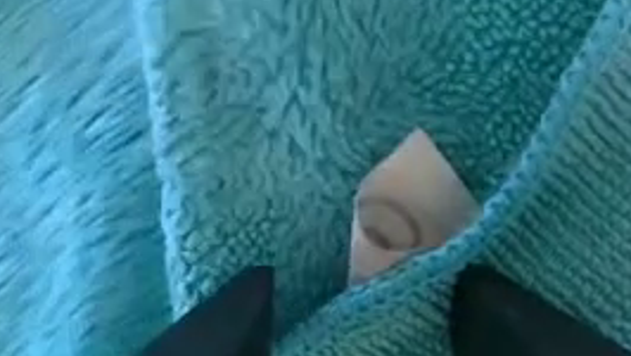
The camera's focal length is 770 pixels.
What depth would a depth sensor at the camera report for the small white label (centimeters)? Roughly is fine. 11 centimeters
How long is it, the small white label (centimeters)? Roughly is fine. 2 centimeters
